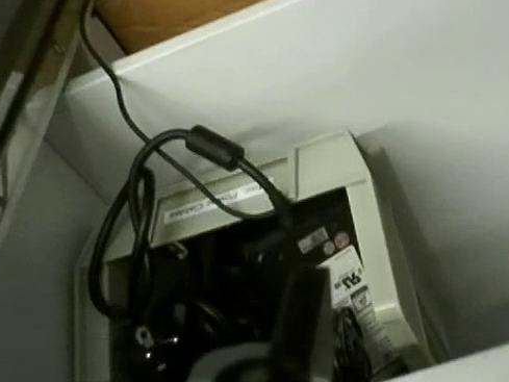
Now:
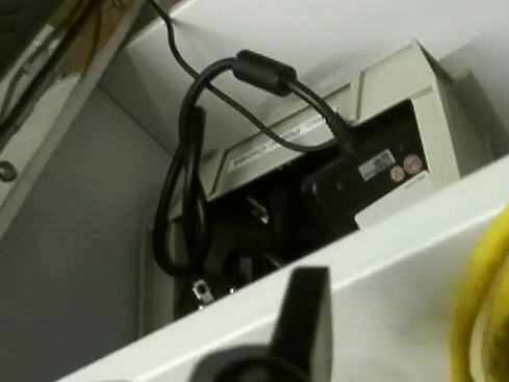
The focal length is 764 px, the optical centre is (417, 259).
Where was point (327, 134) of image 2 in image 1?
[266, 205]
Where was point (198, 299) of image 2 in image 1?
[139, 343]
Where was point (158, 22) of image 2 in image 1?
[101, 75]
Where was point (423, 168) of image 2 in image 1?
[351, 244]
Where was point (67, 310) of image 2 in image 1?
[18, 354]
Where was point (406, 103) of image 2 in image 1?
[341, 190]
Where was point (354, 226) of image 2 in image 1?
hidden
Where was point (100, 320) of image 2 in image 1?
[44, 360]
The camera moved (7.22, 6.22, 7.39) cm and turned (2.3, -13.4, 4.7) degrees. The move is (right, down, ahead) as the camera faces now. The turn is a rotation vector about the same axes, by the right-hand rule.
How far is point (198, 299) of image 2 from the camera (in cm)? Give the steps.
Match in image 1: (139, 343)
Lens distortion: small
With the camera's turn undone = (139, 343) rotated by (-2.3, 13.4, -4.7) degrees = (336, 383)
Parallax in x = 336 − 198 = 138 px
Pixels from centre = 336 − 417 = -81 px
Depth = (focal length × move right − pixels from centre × move ahead) / parallax = (764 × 7.22 − (-81) × 7.39) / 138 = (5516.08 − (-598.59)) / 138 = 6114.67 / 138 = 44.3 cm
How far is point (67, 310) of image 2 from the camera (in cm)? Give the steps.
Match in image 1: (18, 354)
Lens distortion: small
With the camera's turn undone = (18, 354) rotated by (-2.3, 13.4, -4.7) degrees = (231, 399)
Parallax in x = 231 − 67 = 164 px
Pixels from centre = 231 − 417 = -186 px
Depth = (focal length × move right − pixels from centre × move ahead) / parallax = (764 × 7.22 − (-186) × 7.39) / 164 = (5516.08 − (-1374.54)) / 164 = 6890.62 / 164 = 42.0 cm
